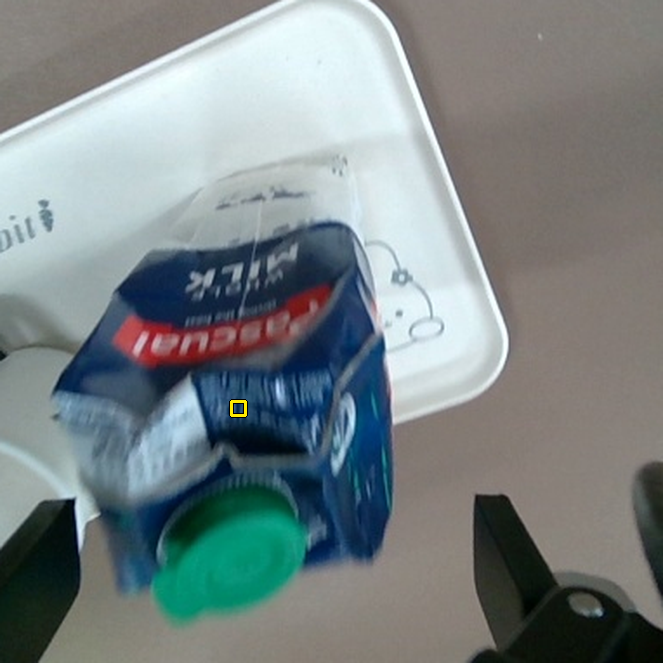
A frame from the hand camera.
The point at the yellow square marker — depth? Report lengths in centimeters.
13.7 centimeters
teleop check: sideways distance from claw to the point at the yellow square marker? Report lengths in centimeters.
0.6 centimeters left
